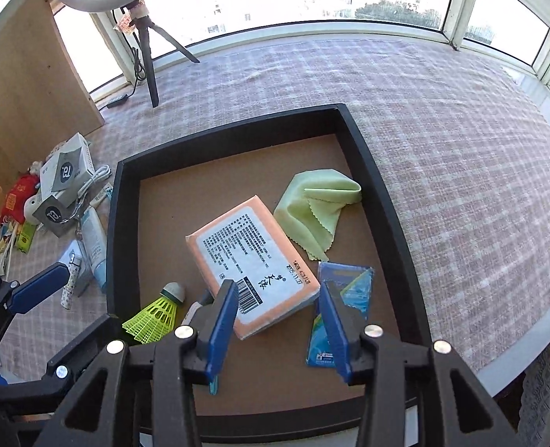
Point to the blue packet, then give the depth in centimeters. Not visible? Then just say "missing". [358, 286], 22.7 centimeters
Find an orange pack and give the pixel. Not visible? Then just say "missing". [246, 260]
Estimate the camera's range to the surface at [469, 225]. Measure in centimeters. Estimated at 24.2 centimeters.
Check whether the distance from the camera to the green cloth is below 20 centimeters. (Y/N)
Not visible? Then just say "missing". N.
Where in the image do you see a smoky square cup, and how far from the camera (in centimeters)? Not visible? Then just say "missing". missing
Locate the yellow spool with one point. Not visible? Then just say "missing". missing
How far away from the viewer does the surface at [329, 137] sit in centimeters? 30.8 centimeters or so.
